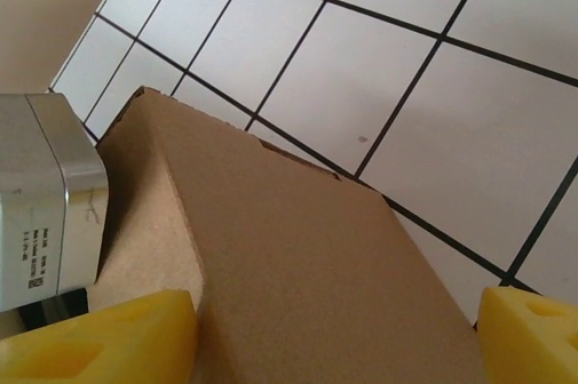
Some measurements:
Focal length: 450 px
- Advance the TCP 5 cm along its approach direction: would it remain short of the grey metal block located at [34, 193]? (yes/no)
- No.
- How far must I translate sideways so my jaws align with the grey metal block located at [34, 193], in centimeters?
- 6.9 cm to the left.
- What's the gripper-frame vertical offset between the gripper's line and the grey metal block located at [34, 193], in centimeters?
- 1.7 cm up.
